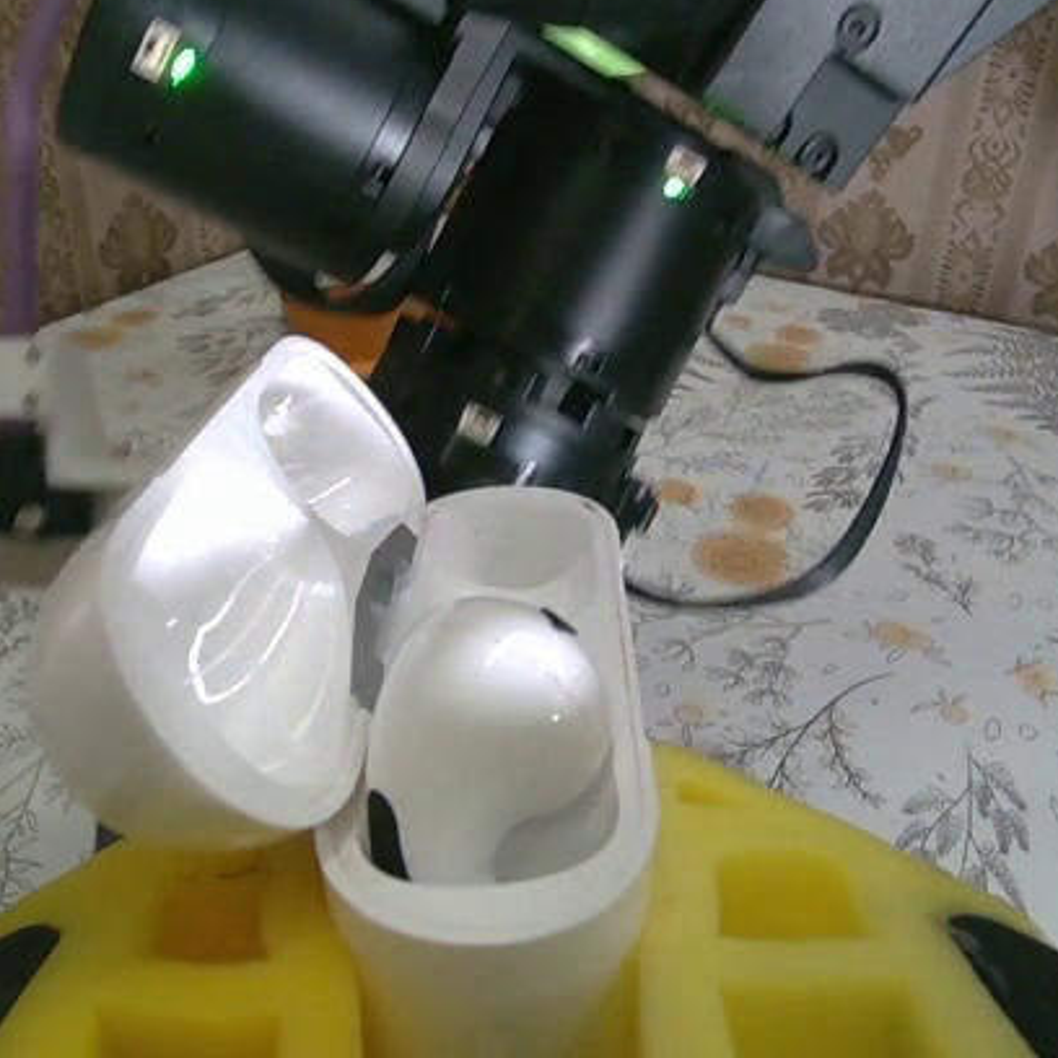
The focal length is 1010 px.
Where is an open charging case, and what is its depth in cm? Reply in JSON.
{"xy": [229, 644], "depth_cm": 6.1}
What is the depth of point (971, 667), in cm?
35.8
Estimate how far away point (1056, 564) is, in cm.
41.4
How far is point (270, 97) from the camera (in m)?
0.16
